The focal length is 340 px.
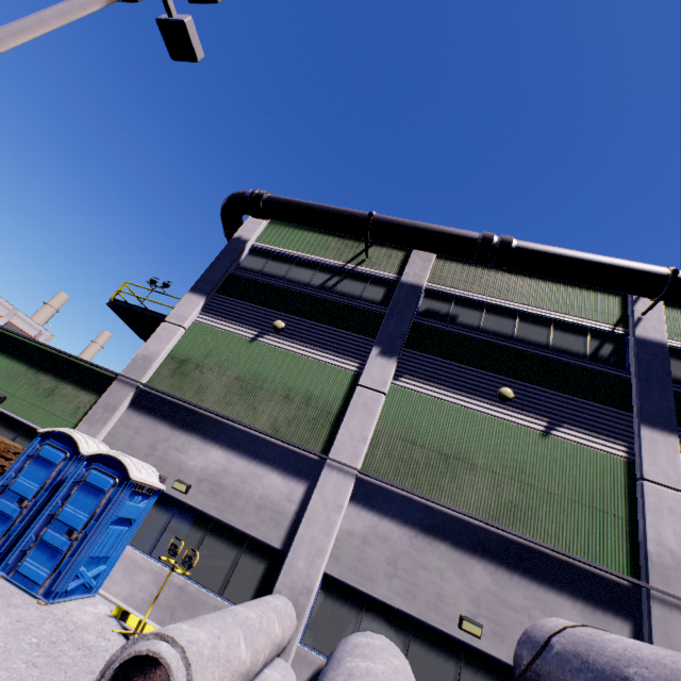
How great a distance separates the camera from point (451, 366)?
11.4 m

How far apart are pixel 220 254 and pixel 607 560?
53.5ft

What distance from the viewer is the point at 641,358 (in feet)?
35.6

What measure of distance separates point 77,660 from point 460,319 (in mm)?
12779

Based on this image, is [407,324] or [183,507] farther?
[407,324]

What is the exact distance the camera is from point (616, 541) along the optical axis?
8445 millimetres

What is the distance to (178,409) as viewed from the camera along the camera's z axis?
445 inches

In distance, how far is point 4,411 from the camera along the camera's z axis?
38.6 ft

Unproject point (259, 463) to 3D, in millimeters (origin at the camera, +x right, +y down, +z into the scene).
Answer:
(-2424, 3660, 10141)

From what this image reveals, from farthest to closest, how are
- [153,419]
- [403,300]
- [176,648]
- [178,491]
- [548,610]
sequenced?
[403,300]
[153,419]
[178,491]
[548,610]
[176,648]

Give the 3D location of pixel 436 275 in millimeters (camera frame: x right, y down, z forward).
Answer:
(3873, -2632, 13695)

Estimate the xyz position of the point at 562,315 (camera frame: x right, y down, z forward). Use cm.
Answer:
(794, -90, 1219)

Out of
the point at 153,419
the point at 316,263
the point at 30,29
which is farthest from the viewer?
the point at 316,263

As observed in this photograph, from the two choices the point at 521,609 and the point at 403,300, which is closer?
the point at 521,609

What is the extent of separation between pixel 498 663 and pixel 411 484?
13.0 ft

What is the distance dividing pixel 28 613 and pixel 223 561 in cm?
385

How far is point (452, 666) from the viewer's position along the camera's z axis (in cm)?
752

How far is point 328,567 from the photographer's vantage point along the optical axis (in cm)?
859

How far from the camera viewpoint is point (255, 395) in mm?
11375

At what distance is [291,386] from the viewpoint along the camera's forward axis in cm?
1145

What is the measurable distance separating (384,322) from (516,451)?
5758mm

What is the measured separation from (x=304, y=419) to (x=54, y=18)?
968cm
